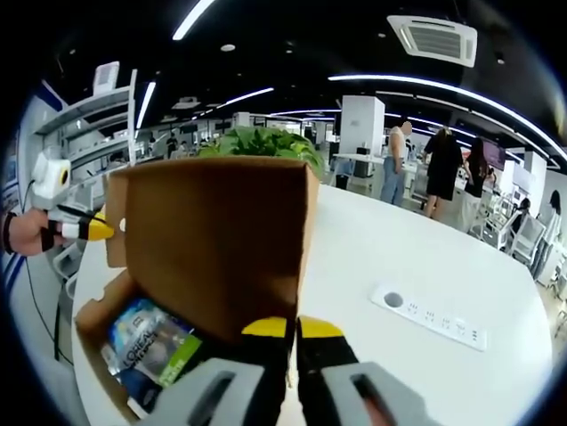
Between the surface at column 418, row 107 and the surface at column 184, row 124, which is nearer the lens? The surface at column 418, row 107.
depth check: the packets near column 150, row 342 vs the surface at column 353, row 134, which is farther The surface at column 353, row 134.
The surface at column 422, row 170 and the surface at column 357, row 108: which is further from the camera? The surface at column 357, row 108.
